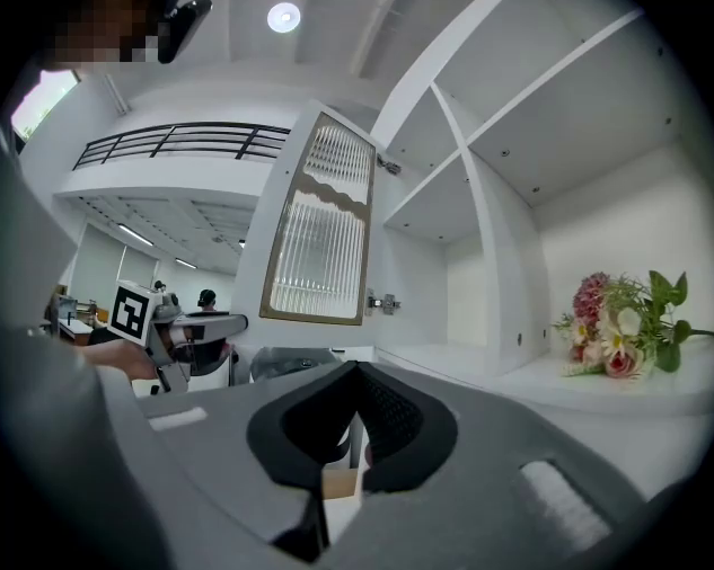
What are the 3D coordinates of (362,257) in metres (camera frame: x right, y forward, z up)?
(0.013, 0.403, 0.066)

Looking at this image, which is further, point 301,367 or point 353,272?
point 301,367

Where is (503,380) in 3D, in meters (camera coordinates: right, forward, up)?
(0.144, 0.125, -0.095)

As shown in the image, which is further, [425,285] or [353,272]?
[425,285]

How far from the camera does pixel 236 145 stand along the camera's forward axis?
1509 millimetres

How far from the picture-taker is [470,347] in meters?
0.366

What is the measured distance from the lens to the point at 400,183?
49.4cm

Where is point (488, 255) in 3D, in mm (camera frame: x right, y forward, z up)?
(145, 159, 32)

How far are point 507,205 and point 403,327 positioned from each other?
338 millimetres

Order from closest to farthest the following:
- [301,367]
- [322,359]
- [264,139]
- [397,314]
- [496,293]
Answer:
[496,293]
[397,314]
[301,367]
[322,359]
[264,139]

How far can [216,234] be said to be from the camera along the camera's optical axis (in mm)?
2512

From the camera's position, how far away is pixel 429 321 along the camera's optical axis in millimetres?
450

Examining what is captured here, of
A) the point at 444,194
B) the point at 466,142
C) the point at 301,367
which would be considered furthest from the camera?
the point at 301,367

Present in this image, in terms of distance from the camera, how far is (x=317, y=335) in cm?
33.2

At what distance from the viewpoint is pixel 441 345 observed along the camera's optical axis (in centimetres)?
41.5

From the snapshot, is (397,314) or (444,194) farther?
(397,314)

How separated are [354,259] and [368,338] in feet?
0.609

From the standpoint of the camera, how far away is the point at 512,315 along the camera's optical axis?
149mm

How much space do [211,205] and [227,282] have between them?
3.475 metres

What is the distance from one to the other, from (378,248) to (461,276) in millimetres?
257

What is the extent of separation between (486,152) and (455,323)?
42.2 centimetres

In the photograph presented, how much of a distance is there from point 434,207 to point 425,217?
46 mm

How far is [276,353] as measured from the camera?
82.7cm
